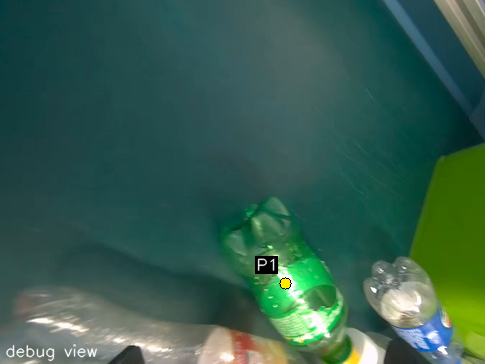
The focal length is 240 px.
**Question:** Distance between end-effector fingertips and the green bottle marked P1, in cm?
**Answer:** Close to 8.7 centimetres.

